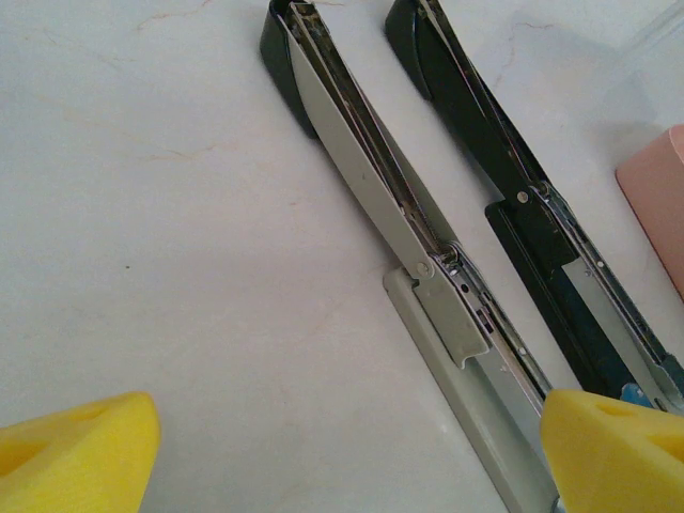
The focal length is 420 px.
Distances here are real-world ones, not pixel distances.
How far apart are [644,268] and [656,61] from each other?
0.300 metres

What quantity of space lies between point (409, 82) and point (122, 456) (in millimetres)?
239

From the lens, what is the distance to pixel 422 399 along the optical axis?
17.7 cm

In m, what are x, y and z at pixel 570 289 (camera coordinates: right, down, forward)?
(0.120, 0.018, 0.221)

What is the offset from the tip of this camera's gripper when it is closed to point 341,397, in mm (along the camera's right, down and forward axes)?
(-2, 20, 69)

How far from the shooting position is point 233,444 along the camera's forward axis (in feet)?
0.459

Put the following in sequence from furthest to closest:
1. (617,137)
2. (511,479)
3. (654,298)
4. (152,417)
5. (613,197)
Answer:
1. (617,137)
2. (613,197)
3. (654,298)
4. (511,479)
5. (152,417)

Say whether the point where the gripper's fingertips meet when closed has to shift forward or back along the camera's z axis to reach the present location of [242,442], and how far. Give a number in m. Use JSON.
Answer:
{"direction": "forward", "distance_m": 0.048}

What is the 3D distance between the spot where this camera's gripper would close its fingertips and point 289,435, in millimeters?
65

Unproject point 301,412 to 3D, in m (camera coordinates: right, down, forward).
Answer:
(-0.015, 0.057, 0.153)

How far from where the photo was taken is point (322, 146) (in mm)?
205

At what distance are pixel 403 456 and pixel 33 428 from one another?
0.422 feet

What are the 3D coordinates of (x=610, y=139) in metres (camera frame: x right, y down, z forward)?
(0.219, -0.095, 0.339)

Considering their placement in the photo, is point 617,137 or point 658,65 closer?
point 617,137

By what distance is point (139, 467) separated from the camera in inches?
3.42

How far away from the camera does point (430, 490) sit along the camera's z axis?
6.42 inches

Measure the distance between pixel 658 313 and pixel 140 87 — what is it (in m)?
0.330

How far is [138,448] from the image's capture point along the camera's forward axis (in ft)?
0.284

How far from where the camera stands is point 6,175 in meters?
0.141

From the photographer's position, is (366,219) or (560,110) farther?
(560,110)

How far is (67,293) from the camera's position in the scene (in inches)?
5.33

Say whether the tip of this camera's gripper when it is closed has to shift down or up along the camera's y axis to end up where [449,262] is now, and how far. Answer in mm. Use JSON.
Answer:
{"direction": "up", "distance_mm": 32}

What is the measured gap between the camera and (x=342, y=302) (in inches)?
6.98

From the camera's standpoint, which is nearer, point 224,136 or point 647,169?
point 224,136

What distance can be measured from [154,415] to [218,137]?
0.124 m

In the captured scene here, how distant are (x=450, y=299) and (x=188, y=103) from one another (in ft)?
0.457

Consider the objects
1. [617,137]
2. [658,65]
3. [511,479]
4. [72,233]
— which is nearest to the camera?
[72,233]
